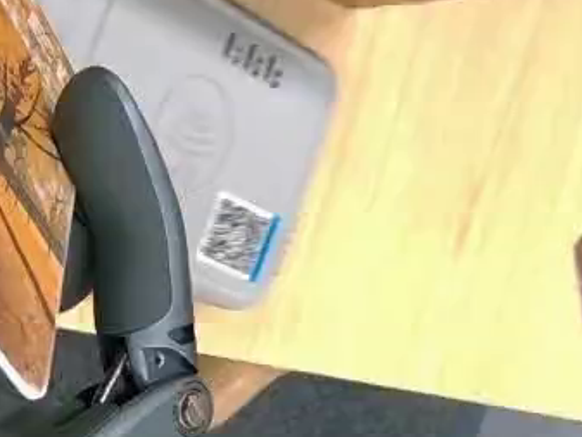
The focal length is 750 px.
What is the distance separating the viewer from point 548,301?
0.401m

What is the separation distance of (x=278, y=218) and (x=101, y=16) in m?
0.084

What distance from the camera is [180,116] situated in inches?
8.42

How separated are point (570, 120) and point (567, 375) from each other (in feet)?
0.444

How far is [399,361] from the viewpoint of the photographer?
13.04 inches

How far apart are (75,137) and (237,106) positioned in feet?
0.321

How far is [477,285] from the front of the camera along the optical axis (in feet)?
1.178

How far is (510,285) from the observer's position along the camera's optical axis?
377 millimetres

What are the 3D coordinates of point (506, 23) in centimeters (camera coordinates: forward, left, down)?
(34.4, -8.8, -8.2)

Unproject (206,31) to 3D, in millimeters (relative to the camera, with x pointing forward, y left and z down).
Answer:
(216, 25, -53)

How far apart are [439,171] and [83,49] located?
7.08 inches

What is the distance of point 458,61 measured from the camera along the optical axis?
0.327 meters

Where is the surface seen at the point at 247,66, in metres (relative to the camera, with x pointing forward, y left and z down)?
(0.226, 0.014, -0.045)

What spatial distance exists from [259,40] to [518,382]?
0.245m

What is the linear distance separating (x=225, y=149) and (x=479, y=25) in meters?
0.154

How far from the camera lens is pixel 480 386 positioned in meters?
0.373

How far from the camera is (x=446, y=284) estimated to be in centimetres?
34.5

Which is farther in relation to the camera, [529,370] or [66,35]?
[529,370]

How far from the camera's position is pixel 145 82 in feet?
0.673
